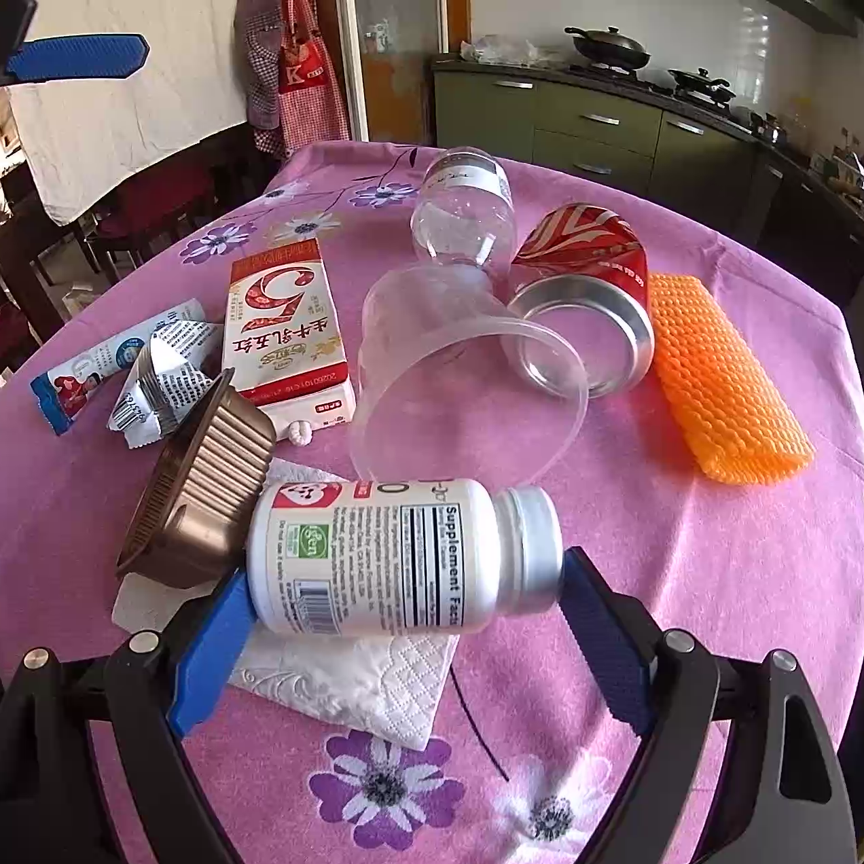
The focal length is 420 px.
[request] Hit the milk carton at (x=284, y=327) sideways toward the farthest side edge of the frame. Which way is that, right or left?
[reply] right
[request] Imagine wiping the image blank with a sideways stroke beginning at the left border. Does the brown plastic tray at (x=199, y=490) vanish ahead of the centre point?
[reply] yes
